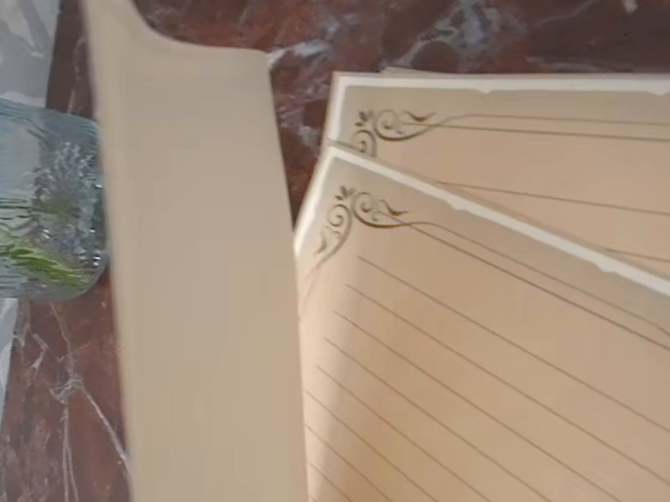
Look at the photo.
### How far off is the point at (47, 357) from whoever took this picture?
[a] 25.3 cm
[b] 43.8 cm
[b] 43.8 cm

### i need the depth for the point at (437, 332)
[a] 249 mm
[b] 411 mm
[a] 249 mm

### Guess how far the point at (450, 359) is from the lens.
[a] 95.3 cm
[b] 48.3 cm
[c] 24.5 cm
[c] 24.5 cm

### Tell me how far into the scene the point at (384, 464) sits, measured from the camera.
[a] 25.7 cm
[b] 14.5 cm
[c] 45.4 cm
[a] 25.7 cm

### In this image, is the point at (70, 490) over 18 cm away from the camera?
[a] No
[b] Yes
[b] Yes

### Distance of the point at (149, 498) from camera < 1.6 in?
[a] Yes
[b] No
[b] No

